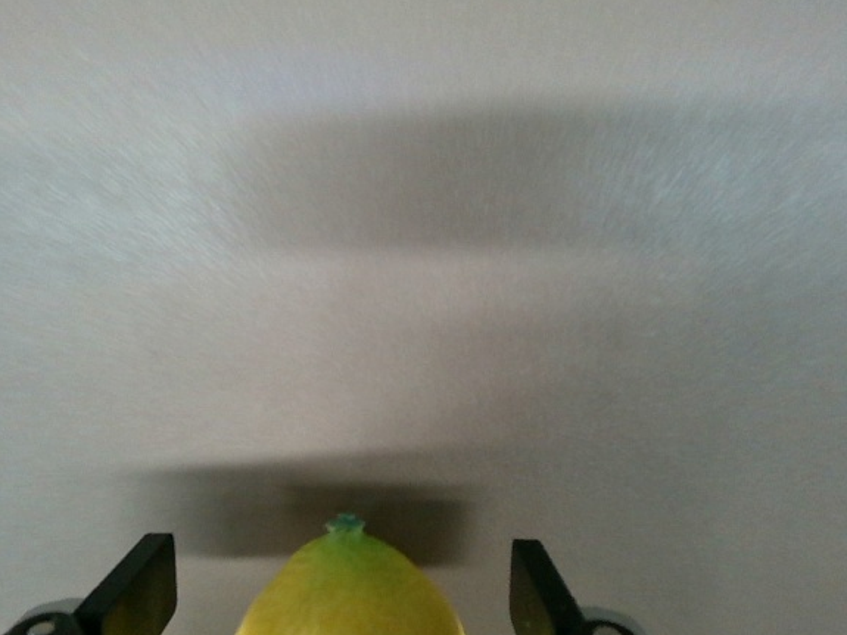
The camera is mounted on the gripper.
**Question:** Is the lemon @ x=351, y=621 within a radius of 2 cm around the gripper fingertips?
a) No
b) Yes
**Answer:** a

